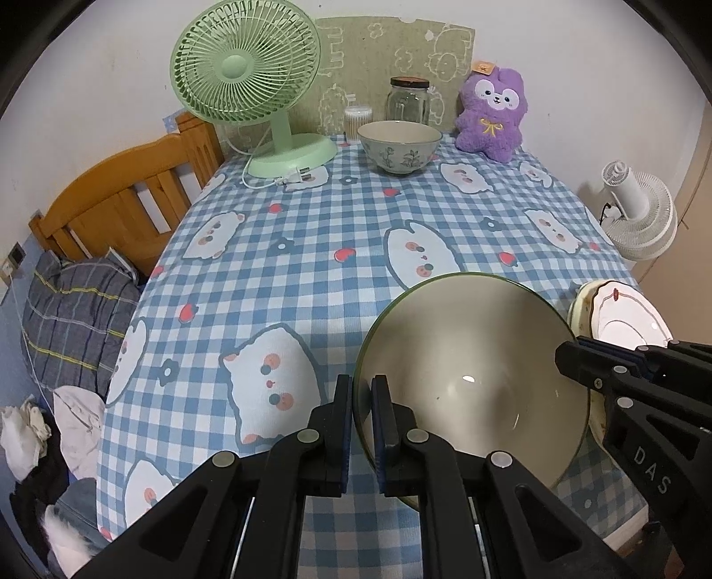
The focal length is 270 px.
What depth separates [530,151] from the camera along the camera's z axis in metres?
0.511

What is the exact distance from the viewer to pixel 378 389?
0.341ft

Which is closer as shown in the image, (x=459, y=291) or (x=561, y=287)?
(x=459, y=291)

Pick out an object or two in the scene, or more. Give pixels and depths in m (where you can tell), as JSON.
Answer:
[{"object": "glass jar", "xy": [408, 103]}, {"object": "green fan", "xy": [249, 71]}, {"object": "purple plush toy", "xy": [492, 116], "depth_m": 0.370}, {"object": "smaller floral bowl", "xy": [399, 145], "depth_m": 0.308}, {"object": "blue checked tablecloth", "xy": [312, 250], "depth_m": 0.294}, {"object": "swab pot", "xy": [357, 120]}]

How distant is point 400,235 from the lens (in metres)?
0.300

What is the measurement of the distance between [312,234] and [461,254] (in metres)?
0.172

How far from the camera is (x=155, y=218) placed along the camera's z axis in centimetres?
59.7

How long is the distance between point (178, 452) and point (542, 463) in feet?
0.853

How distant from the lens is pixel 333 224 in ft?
1.041

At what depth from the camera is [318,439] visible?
7.6 cm

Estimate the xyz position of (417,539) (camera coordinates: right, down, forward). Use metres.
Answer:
(0.040, 0.156, 0.136)

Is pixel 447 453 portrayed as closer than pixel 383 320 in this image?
Yes

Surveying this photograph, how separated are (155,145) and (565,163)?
3.457 ft

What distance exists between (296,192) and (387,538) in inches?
16.38

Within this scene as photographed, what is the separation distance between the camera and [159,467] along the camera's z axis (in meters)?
0.160

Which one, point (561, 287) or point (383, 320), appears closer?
point (383, 320)

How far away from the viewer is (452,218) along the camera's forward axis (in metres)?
0.319

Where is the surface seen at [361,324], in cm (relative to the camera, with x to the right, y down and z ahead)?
(0.2, 1.1, 23.6)
